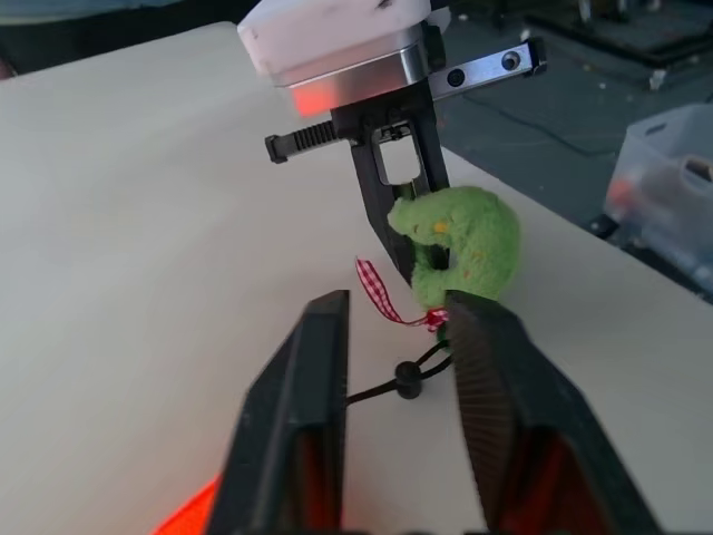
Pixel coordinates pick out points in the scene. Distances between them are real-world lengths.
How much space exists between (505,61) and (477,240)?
6.6 cm

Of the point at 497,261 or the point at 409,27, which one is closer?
the point at 409,27

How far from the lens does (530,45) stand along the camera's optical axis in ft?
0.511

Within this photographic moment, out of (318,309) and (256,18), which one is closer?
(318,309)

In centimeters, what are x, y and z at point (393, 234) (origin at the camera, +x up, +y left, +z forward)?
(1.4, -1.6, 17.4)

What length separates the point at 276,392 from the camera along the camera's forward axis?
2.71 inches

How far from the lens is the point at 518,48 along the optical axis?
156 millimetres

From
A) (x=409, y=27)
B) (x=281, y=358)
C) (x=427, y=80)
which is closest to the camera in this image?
(x=281, y=358)

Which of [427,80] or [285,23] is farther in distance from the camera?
[427,80]

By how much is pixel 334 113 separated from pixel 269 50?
0.041 meters

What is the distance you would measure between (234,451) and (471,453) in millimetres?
46

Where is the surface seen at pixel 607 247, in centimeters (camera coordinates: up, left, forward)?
(1.0, -12.1, 20.4)

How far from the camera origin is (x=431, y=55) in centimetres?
12.9

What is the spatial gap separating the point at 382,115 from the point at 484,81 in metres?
0.039

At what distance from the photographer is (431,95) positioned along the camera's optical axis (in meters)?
0.153

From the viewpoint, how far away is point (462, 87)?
155mm

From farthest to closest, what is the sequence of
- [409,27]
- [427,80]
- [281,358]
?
[427,80] → [409,27] → [281,358]

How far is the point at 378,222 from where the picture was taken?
178mm

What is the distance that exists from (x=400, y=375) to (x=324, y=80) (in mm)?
100

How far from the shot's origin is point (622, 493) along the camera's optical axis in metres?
0.060

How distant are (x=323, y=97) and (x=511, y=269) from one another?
86 mm

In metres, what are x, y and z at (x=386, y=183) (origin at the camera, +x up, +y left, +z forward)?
(0.034, -0.013, 0.172)

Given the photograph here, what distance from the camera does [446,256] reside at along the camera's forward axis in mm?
175
